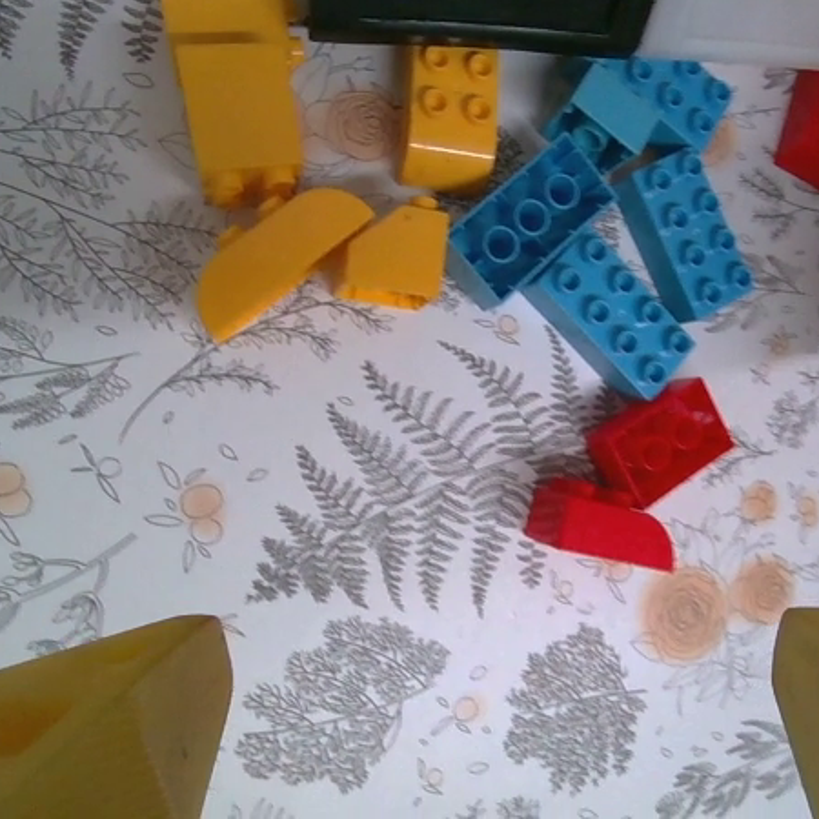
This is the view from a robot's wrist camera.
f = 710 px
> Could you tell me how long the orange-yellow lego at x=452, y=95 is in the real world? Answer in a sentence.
I'd guess 2.0 in.
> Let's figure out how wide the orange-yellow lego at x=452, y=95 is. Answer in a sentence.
I'd say 1.2 in.
